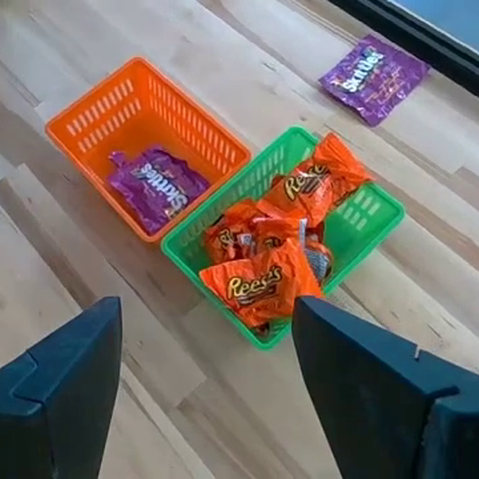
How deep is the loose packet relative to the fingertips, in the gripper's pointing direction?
35.4 cm
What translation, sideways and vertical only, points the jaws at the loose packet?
right: 18.1 cm and up: 5.9 cm
